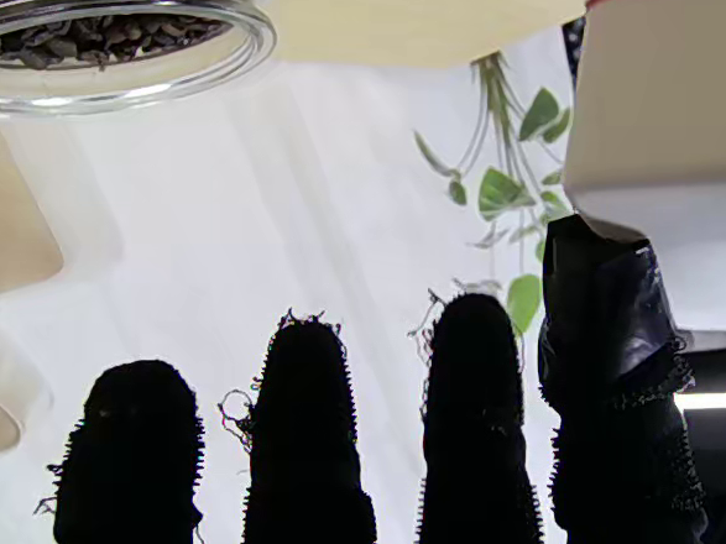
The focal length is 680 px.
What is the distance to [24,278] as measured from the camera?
0.502 m

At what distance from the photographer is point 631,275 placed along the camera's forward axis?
0.091m

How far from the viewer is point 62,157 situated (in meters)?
0.548

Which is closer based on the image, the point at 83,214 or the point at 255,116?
the point at 83,214

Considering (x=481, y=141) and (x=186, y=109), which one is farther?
(x=481, y=141)

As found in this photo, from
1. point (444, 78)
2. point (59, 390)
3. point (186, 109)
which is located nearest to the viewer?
point (59, 390)

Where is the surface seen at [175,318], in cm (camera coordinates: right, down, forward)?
(-14.5, 3.7, 56.9)

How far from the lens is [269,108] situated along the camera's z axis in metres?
0.716

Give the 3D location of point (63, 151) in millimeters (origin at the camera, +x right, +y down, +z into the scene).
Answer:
(-219, -90, 552)

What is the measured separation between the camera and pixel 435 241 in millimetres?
864

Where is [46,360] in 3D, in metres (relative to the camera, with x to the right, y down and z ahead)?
(-0.209, 0.060, 0.494)

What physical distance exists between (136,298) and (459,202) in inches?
20.23

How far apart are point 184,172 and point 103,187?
0.251 feet

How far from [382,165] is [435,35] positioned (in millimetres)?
161

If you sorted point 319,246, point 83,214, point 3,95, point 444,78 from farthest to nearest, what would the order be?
point 444,78
point 319,246
point 83,214
point 3,95

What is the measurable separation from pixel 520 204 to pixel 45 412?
2.438ft

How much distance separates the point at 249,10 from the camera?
0.200m

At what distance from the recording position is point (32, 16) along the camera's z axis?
166 mm

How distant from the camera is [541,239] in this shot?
41.12 inches

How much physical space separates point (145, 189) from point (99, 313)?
0.115m

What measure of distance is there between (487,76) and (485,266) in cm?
29.5

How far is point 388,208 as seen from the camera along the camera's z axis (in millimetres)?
814

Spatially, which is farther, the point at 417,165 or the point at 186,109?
the point at 417,165
